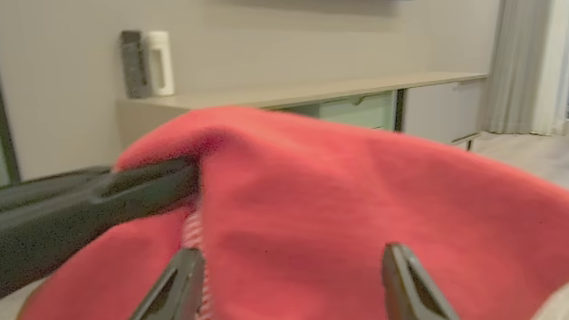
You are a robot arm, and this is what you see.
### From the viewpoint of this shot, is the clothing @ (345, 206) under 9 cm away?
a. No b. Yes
a

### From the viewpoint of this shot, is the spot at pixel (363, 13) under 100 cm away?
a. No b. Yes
a

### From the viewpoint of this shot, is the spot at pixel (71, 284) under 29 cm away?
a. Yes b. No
a

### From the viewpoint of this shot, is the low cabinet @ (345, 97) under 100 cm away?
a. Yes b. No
b

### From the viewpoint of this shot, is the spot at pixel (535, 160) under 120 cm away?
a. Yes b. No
b

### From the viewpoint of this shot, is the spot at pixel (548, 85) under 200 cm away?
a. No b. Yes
a

